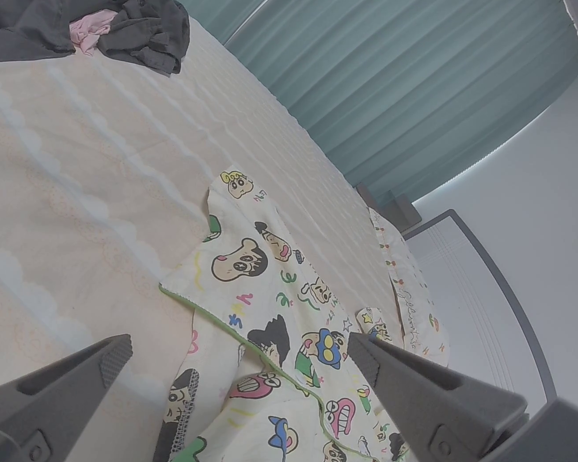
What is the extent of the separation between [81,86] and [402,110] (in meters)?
1.612

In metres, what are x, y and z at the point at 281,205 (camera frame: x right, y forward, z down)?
(-0.012, 0.393, -0.043)

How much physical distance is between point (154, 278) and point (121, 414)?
0.095m

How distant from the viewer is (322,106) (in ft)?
4.345

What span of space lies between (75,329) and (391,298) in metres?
0.797

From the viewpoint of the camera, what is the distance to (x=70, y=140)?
12.9cm

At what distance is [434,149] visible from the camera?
4.759 feet

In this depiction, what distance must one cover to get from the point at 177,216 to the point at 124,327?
0.364ft

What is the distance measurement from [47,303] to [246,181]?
270mm

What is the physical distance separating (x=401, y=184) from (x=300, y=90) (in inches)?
38.63

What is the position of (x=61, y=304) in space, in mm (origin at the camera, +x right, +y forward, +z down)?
(-126, 86, 45)

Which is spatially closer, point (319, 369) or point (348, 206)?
point (319, 369)

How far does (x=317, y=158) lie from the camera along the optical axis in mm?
941

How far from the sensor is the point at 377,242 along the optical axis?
97.4 centimetres

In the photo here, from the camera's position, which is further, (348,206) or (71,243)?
(348,206)

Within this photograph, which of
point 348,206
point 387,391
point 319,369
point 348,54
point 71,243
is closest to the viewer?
point 387,391

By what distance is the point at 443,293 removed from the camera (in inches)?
40.34

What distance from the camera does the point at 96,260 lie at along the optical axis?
0.381 feet

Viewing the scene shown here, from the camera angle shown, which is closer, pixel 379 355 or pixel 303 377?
pixel 379 355

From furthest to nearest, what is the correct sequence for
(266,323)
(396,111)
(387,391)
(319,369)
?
(396,111) → (319,369) → (266,323) → (387,391)

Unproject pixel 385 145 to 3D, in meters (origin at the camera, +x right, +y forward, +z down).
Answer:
(0.665, 1.464, -0.558)

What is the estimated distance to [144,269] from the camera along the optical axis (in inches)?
5.68

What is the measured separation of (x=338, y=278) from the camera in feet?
1.435
